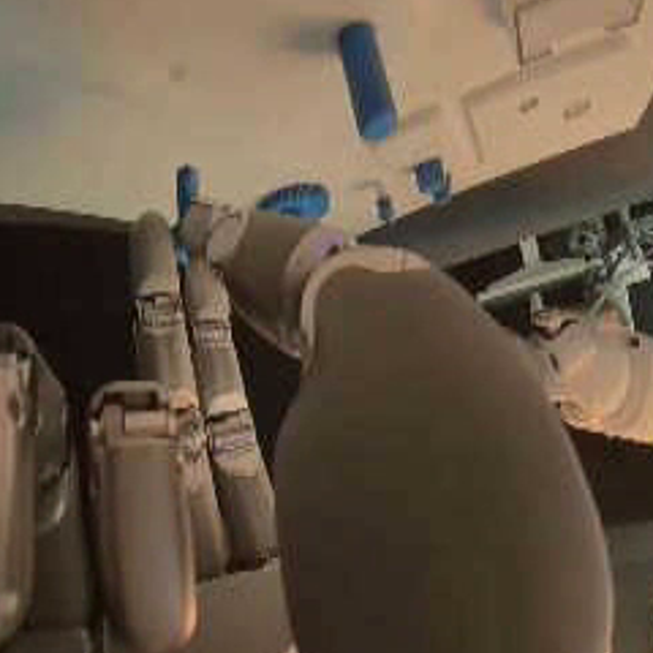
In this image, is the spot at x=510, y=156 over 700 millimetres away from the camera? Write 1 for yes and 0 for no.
0

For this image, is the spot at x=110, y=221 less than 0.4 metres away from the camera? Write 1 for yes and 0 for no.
1

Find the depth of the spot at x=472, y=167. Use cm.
About 29.9 centimetres.

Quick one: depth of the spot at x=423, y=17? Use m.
Approximately 0.142 metres.

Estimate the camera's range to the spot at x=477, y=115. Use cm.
Looks like 21.9 centimetres.

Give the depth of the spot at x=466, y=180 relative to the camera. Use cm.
Roughly 32.7 centimetres from the viewpoint.

